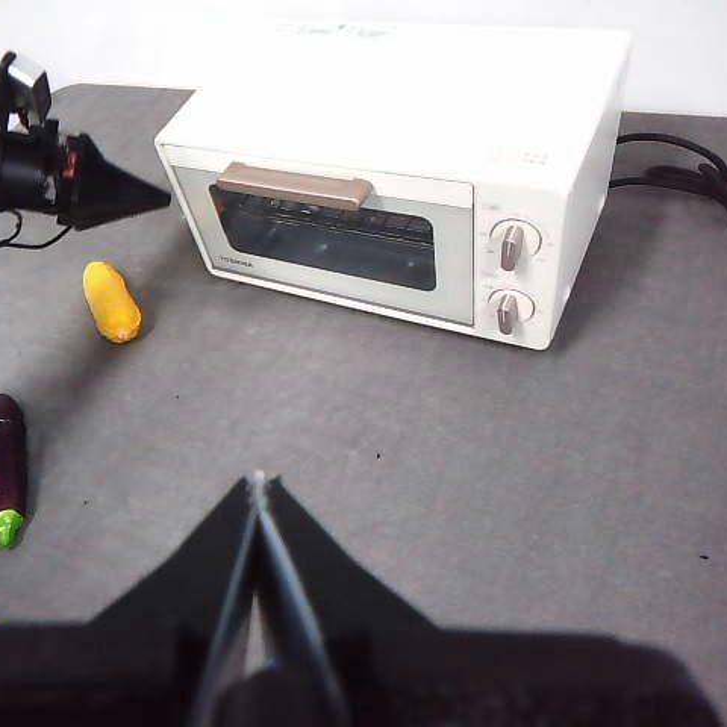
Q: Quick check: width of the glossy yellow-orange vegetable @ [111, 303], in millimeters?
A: 47 mm
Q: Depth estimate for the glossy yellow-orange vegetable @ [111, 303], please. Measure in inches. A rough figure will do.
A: 29 in
